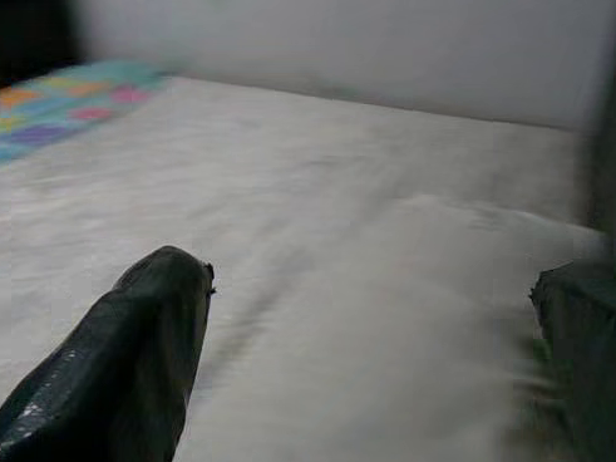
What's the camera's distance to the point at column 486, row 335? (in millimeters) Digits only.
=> 429
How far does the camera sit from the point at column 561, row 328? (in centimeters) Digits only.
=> 9.3
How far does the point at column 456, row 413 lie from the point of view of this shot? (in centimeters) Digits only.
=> 36.4
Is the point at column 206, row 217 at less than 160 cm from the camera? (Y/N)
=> Y.
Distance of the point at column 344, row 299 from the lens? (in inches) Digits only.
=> 19.4
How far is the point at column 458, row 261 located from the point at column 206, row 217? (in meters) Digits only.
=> 0.549
